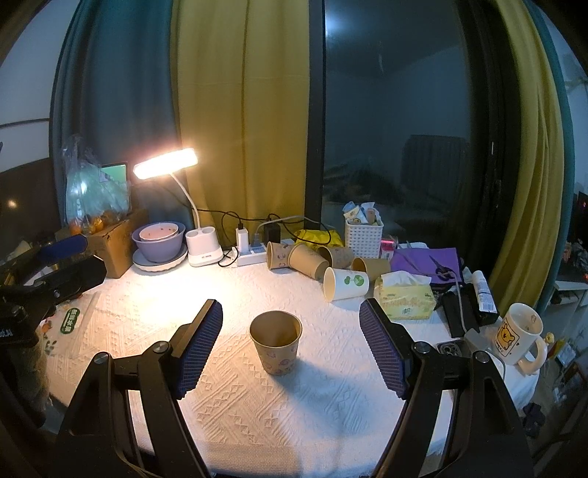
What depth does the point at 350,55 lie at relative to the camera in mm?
556

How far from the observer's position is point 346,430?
20.9cm

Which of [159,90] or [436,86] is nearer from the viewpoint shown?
[159,90]

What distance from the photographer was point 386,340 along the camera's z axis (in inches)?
3.13

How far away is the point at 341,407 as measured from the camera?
245 millimetres

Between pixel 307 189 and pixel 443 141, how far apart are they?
70.3cm

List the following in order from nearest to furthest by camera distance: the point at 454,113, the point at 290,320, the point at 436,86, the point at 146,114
the point at 290,320 < the point at 146,114 < the point at 436,86 < the point at 454,113

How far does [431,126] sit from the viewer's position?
737 mm

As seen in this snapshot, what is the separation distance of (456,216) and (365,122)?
0.719m

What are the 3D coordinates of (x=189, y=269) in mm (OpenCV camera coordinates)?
(-274, 77, 566)

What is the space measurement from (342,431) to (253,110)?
0.656 m

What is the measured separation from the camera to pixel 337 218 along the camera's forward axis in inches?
29.52

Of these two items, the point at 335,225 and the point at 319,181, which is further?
the point at 335,225

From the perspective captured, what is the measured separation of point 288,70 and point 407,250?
56.2 cm

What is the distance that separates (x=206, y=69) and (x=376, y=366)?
0.738 metres

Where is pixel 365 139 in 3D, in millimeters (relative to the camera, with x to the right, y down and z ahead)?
(251, -341, 685)

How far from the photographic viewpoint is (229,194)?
2.023ft

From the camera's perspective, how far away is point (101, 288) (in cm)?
43.2

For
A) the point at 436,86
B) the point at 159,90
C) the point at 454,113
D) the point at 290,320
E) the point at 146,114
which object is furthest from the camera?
the point at 454,113

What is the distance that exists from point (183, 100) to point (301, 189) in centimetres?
40.0

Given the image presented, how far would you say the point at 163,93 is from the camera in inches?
16.52

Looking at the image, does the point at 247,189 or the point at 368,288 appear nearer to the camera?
the point at 368,288

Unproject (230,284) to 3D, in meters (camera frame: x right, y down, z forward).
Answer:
(-0.144, 0.104, 0.522)
